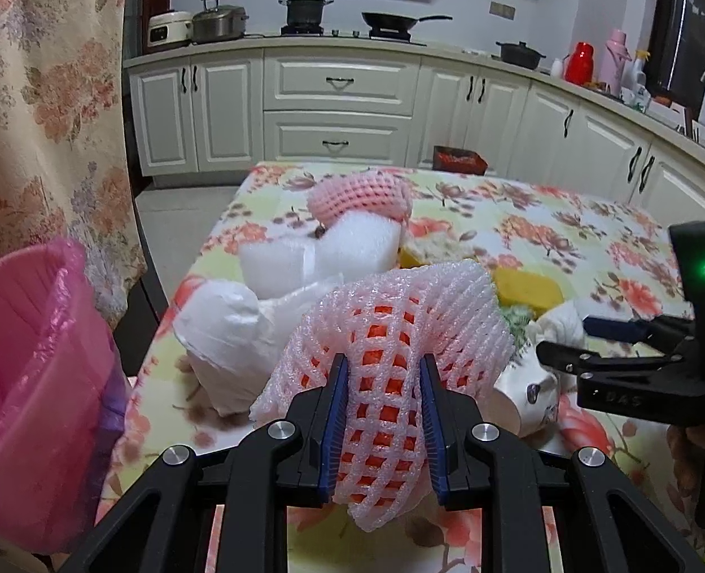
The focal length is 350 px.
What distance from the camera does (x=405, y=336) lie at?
0.386ft

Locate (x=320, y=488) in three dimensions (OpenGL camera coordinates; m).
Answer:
(-0.008, -0.044, -0.066)

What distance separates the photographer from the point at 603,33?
1090mm

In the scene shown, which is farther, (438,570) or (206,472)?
(438,570)

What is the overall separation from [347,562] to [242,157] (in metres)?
1.811

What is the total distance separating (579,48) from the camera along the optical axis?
1.074m

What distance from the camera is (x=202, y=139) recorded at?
62.05 inches

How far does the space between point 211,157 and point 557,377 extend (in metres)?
1.851

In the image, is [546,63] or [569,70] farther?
[546,63]

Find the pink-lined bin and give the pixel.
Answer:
[16, 387]

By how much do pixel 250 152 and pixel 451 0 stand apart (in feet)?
4.934

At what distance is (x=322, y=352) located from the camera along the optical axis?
0.393 ft

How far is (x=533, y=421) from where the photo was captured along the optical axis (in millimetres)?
180

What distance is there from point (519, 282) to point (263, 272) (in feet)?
0.703

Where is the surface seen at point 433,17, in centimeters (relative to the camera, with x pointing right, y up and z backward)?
(36.5, 132.9, -130.5)

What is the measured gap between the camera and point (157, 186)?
1.762m

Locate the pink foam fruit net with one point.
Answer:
(400, 353)

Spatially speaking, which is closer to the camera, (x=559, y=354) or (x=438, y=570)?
(x=438, y=570)

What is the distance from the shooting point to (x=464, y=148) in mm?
1642
